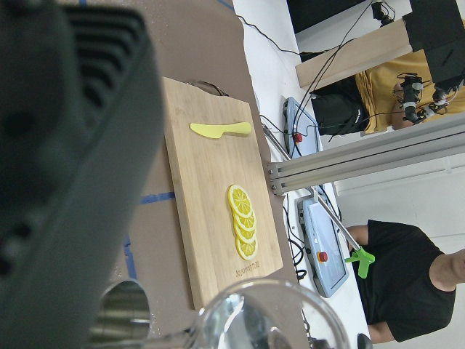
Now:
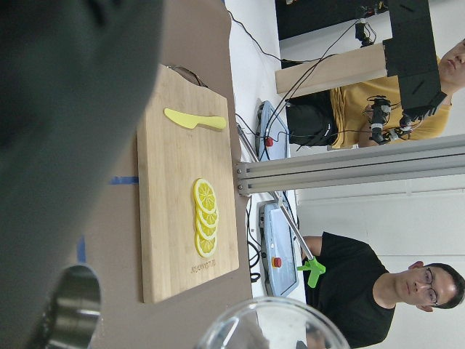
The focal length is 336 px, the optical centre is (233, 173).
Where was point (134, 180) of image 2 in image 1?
[171, 195]
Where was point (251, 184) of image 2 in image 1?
[285, 183]
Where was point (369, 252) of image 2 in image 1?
[420, 235]
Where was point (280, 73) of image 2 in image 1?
[300, 67]
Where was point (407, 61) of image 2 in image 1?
[431, 33]
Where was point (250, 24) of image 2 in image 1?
[263, 24]
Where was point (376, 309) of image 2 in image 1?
[436, 293]
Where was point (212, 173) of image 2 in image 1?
[244, 178]
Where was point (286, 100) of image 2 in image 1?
[310, 93]
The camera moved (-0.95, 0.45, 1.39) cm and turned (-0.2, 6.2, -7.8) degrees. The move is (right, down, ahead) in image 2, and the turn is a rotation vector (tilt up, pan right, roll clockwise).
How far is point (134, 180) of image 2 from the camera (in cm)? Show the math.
Same point in image 1: (171, 195)
Lens distortion: small
With the camera's turn undone = (171, 195) rotated by (0.2, -6.2, 7.8) degrees = (130, 183)
Parallax in x = 130 − 134 = -4 px, too small to triangulate
Estimated depth ≈ 43.8 cm
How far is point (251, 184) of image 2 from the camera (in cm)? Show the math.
Same point in image 1: (285, 183)
Lens distortion: small
With the camera's turn undone = (285, 183) rotated by (0.2, -6.2, 7.8) degrees = (247, 186)
Parallax in x = 247 − 251 = -4 px, too small to triangulate
Estimated depth ≈ 67.1 cm
